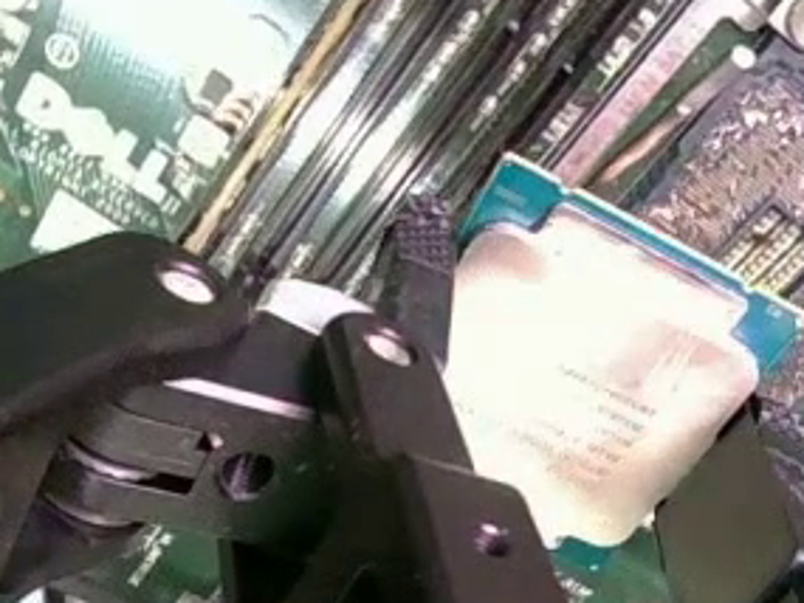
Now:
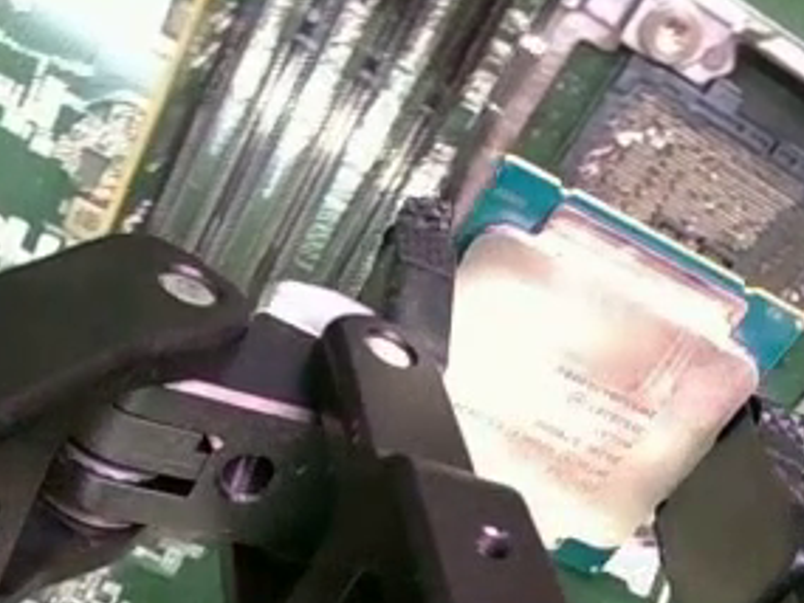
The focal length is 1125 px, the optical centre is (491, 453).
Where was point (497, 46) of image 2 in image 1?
[643, 14]
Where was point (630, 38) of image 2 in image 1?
[777, 20]
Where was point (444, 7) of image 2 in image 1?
out of view
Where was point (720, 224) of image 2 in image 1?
out of view
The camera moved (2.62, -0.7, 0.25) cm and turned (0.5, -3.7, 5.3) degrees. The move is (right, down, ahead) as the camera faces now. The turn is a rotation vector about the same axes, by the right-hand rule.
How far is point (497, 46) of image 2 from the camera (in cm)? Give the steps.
Same point in image 1: (643, 14)
Lens distortion: small
Corrected for the turn = (643, 14) rotated by (-0.5, 3.7, -5.3) degrees = (676, 5)
Parallax in x = 676 - 497 = 179 px
Pixels from centre = 676 - 491 = 185 px
Depth = (focal length * move right - pixels from centre * move ahead) / parallax = (1125 * 2.62 - 185 * 0.25) / 179 = (2947.5 - 46.25) / 179 = 2901.25 / 179 = 16.2 cm
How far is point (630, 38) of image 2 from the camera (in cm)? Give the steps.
Same point in image 1: (777, 20)
Lens distortion: small
Corrected for the turn = (777, 20) rotated by (-0.5, 3.7, -5.3) degrees = (813, -5)
Parallax in x = 813 - 630 = 183 px
Pixels from centre = 813 - 491 = 322 px
Depth = (focal length * move right - pixels from centre * move ahead) / parallax = (1125 * 2.62 - 322 * 0.25) / 183 = (2947.5 - 80.5) / 183 = 2867 / 183 = 15.7 cm
